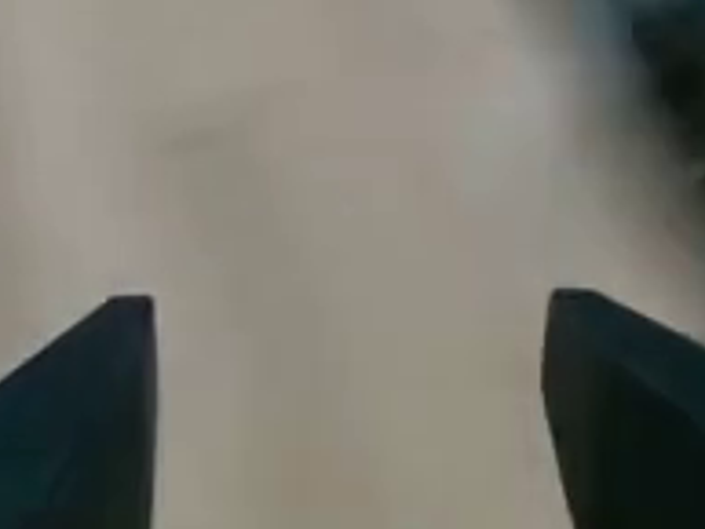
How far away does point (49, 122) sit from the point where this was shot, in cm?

approx. 27.5 centimeters

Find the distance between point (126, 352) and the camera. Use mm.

approx. 92 millimeters

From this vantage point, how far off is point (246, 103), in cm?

approx. 28.8 centimeters

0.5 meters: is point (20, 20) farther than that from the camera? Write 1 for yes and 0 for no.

0

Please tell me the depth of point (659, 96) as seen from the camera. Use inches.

approx. 12.4 inches

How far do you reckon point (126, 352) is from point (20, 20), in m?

approx. 0.217 meters

